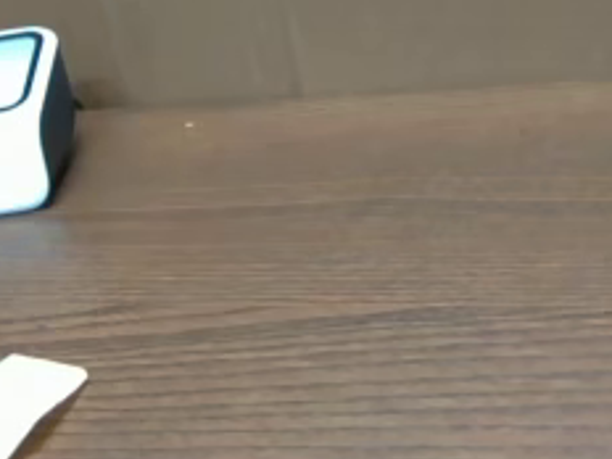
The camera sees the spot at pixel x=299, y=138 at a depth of 590 mm.
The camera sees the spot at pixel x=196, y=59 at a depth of 656 mm.
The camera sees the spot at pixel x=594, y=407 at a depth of 346 mm.
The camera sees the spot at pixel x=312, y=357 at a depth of 398 mm.
